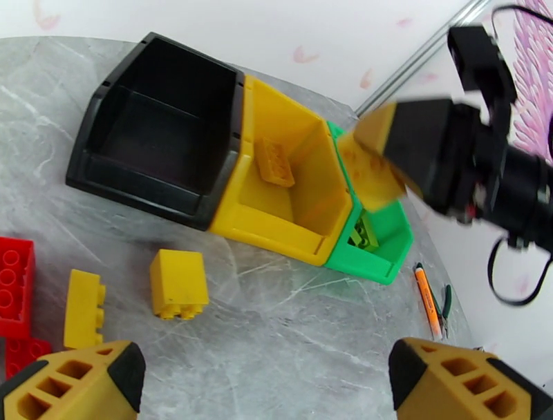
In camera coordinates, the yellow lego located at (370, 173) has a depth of 16.8 centimetres.
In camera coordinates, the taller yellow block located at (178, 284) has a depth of 18.2 centimetres.
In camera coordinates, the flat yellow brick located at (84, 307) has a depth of 13.6 centimetres.
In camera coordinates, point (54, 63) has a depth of 23.7 centimetres.
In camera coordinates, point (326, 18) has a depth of 44.3 centimetres.
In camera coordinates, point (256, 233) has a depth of 23.9 centimetres.
